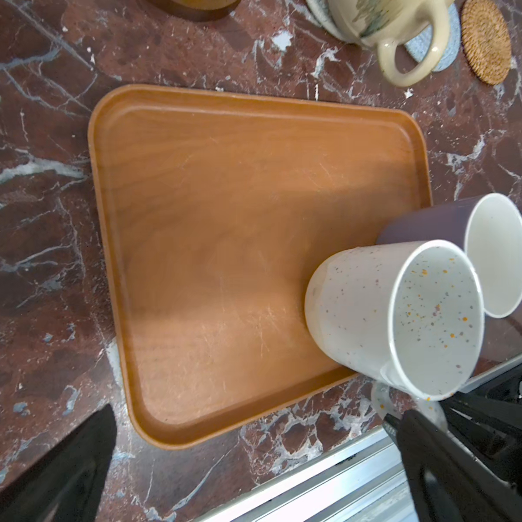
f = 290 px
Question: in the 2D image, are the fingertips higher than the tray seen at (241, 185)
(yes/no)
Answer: no

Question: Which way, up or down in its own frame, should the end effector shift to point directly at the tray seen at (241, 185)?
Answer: up

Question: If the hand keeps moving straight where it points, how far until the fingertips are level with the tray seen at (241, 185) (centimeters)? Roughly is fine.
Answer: approximately 17 cm

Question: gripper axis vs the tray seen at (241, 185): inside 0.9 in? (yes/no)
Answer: no

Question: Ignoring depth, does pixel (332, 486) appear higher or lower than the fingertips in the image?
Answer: lower

